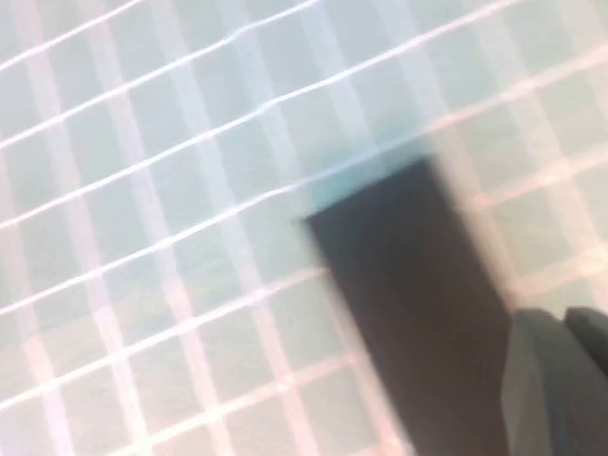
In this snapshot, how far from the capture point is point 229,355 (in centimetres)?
36.1

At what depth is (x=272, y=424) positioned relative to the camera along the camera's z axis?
1.141 feet

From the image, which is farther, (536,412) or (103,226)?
(103,226)

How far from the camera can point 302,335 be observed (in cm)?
35.7

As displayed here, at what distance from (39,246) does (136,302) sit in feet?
0.221

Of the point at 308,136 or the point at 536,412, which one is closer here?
the point at 536,412

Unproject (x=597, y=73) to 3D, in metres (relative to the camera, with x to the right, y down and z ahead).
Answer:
(0.159, -0.083, 0.362)

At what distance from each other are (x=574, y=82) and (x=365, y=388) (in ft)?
0.656

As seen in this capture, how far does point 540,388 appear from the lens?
95 mm

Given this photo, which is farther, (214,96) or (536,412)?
(214,96)

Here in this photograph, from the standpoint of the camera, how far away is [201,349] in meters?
0.364

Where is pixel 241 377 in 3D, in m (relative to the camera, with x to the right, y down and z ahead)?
(-0.034, 0.081, 0.357)

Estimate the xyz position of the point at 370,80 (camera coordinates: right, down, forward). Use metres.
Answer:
(0.038, -0.085, 0.383)

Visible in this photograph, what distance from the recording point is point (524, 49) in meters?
0.373

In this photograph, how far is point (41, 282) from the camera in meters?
0.383

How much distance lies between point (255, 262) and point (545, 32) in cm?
20.6

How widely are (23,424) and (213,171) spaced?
0.173m

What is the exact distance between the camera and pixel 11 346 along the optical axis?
376 millimetres

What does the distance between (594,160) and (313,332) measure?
6.83 inches

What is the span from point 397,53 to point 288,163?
9.0cm

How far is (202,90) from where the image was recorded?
39.4 centimetres
